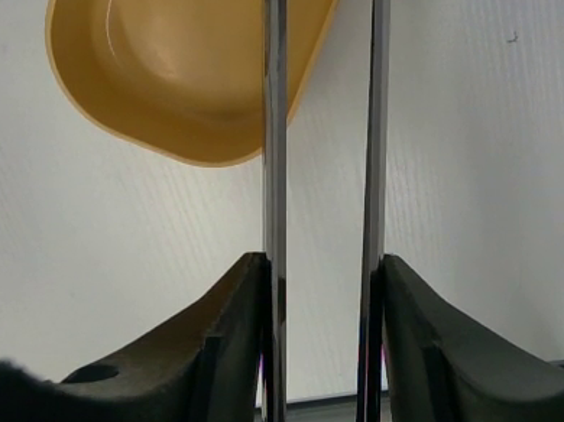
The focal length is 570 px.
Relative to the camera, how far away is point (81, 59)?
242 mm

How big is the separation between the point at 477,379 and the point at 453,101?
211 mm

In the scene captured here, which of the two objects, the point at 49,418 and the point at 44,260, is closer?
the point at 49,418

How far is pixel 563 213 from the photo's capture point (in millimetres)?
276

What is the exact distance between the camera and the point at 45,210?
1.003 feet

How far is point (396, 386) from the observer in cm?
11.6

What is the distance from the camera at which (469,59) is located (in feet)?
0.819

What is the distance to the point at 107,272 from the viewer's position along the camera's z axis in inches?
12.53

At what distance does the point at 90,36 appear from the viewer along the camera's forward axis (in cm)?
24.9

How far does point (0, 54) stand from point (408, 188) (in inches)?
8.05

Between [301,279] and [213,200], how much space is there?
6.4cm

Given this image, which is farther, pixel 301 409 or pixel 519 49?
pixel 301 409

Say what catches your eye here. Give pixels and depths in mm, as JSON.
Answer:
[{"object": "lunch box", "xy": [93, 58], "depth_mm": 250}]

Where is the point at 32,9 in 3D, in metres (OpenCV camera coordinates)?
(-0.113, -0.092, 0.262)

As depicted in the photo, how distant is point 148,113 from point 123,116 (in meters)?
0.013

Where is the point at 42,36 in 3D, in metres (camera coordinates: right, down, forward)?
(-0.110, -0.081, 0.267)

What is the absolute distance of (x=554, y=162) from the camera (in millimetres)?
265

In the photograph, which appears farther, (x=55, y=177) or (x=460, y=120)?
(x=55, y=177)
